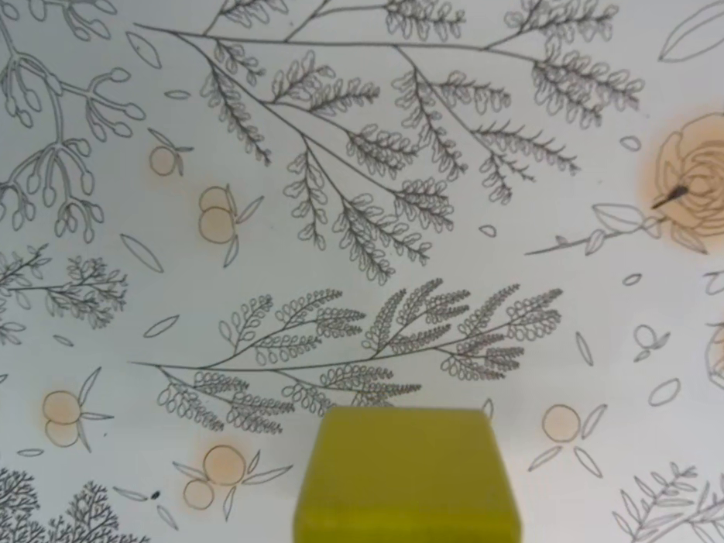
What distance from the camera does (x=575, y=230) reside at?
12.3 cm

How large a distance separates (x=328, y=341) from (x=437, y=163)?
0.164 ft

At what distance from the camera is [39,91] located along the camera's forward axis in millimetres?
143

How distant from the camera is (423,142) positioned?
12.7cm

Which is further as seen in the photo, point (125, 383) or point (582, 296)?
point (125, 383)

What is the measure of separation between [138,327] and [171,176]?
1.53 inches

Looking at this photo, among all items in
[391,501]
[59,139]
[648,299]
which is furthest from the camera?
[59,139]

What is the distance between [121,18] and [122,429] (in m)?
0.101

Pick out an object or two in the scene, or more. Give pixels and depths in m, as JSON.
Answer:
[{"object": "floral mat", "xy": [689, 393], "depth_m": 0.121}]

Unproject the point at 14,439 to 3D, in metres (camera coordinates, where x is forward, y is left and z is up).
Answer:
(0.153, 0.098, -0.045)

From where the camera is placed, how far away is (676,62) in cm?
11.7

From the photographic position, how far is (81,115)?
0.463ft

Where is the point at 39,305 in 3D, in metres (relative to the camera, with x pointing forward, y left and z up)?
(0.148, 0.087, -0.009)

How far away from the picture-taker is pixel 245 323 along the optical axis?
0.139m

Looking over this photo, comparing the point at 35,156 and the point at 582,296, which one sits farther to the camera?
the point at 35,156

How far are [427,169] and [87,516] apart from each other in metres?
0.131

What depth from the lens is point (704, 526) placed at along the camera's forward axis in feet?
0.404

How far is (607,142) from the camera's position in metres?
0.121
